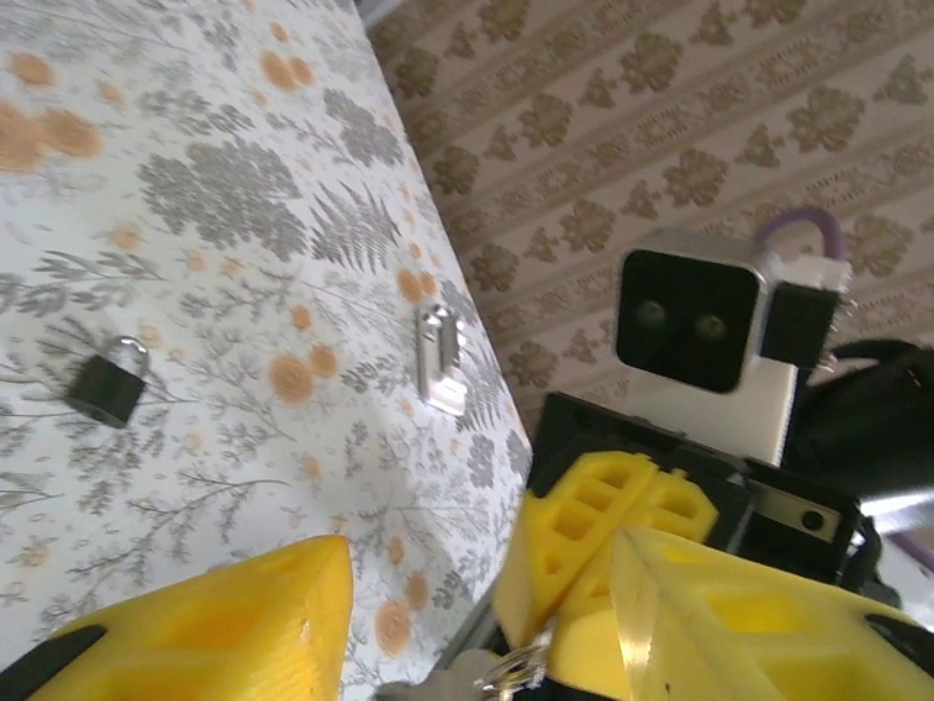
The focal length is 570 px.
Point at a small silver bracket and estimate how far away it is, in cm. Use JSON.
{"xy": [442, 383], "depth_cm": 57.0}
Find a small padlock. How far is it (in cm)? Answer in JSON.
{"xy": [108, 386], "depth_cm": 29.5}
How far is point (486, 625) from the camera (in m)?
0.52
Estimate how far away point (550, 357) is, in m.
0.76
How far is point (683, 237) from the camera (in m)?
0.17
